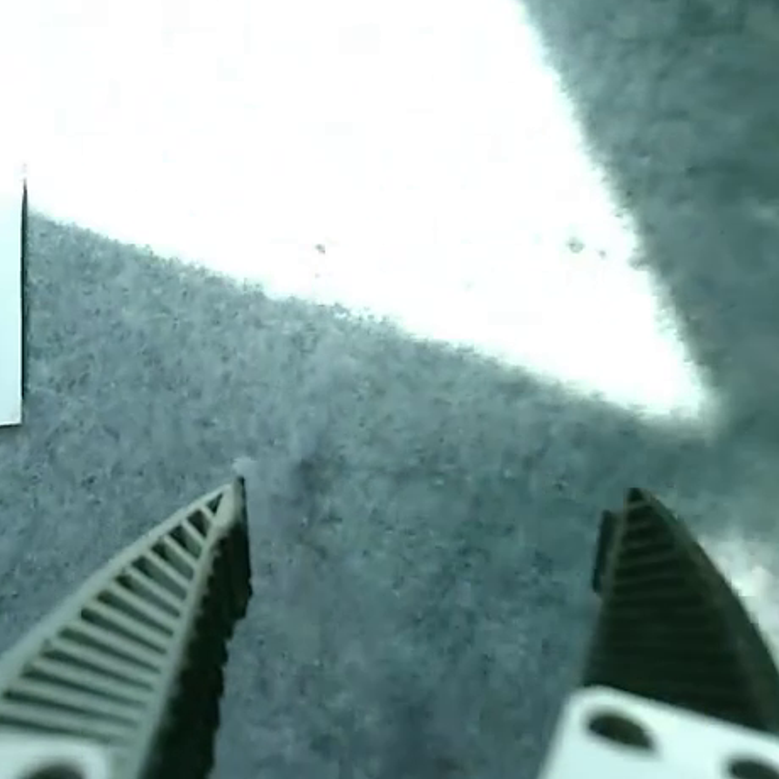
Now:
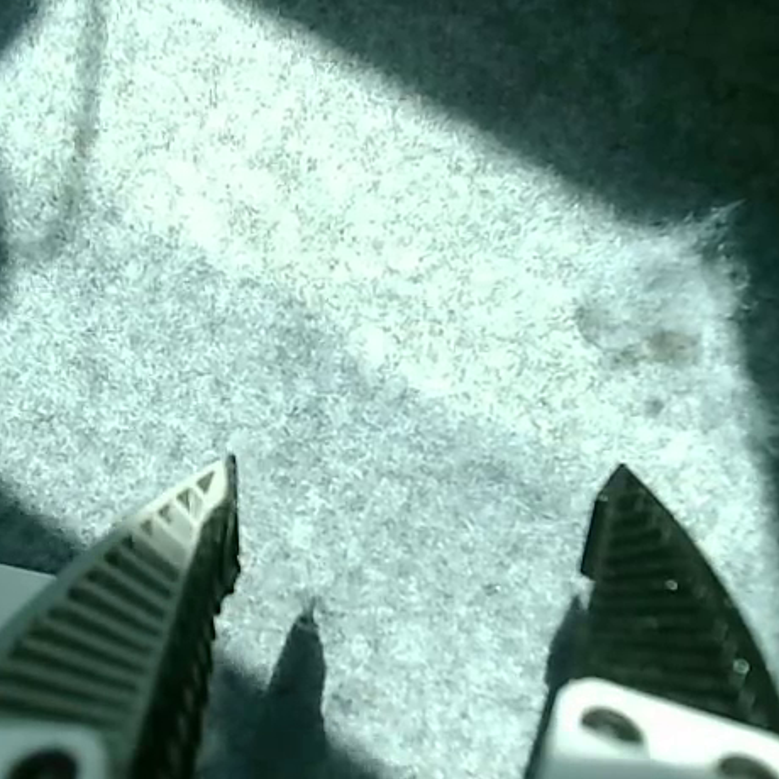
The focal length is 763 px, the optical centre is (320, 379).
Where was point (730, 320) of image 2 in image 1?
out of view
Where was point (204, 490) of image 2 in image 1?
on the gripper
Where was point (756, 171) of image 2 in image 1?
out of view
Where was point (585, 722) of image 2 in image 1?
on the gripper
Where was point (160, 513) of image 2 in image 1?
on the gripper
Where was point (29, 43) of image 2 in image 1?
out of view
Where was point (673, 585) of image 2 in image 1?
on the gripper
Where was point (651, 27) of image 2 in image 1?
out of view
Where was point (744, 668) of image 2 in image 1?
on the gripper
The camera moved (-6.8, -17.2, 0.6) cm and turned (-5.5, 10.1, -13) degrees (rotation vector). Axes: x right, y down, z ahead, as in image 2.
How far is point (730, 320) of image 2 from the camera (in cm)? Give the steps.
Match in image 1: out of view, so can't triangulate
Depth ≈ 16.7 cm
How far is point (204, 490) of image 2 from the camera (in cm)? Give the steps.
Match in image 1: it moves with the camera, so can't triangulate
Depth ≈ 11.5 cm
